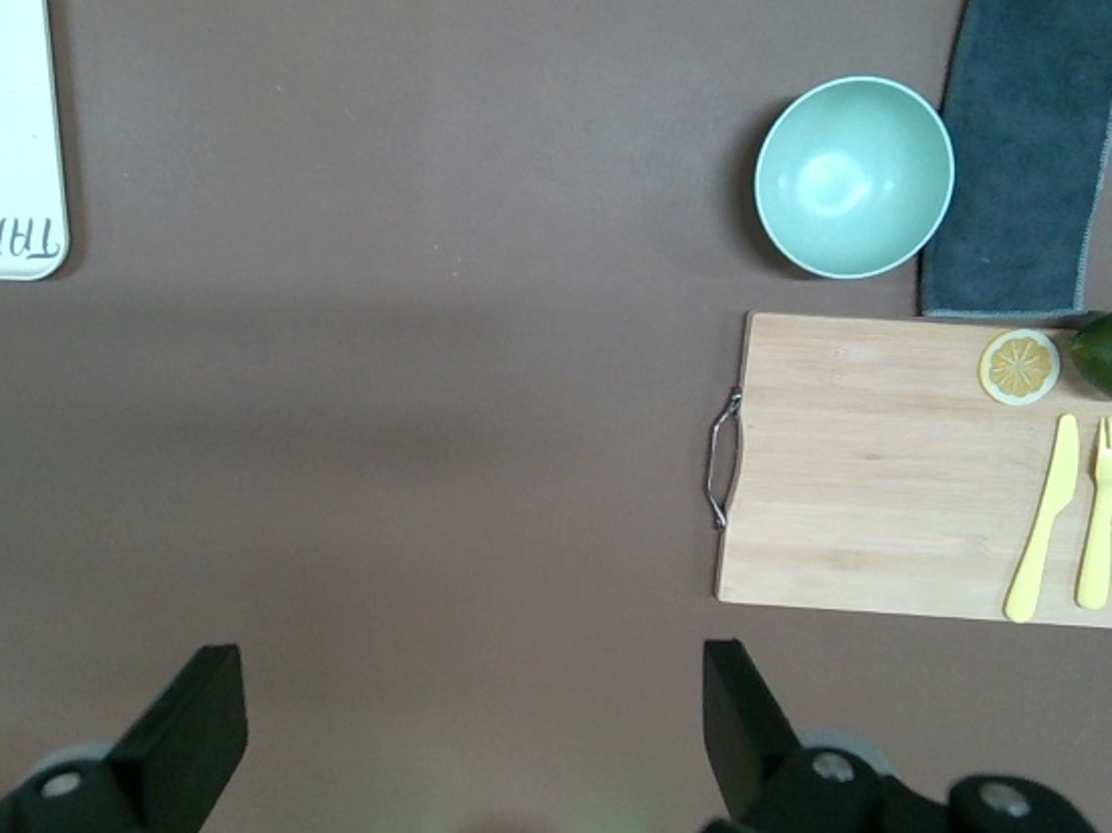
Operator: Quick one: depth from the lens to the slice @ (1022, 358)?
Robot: The slice @ (1022, 358) sits about 58 centimeters away.
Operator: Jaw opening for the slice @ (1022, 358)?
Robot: I'd put it at 6 centimeters.
